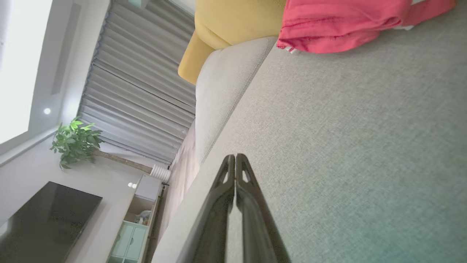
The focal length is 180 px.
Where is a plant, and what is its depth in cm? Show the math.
Position in the image: (74, 141)
Edge pixels: (65, 168), (84, 124)
Size in the image = √((84 − 65)² + (168 − 124)²) = 48 px
Actual size ≈ 74.4 cm
Depth = focal length × actual size / size in the image = 180 × 74.4 / 48 = 279.0 cm
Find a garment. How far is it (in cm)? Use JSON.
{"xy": [347, 21], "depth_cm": 15.2}
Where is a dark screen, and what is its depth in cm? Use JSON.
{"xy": [43, 218], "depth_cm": 193.5}
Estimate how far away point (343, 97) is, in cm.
16.3
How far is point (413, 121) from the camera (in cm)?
11.3
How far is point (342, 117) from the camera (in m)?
0.158
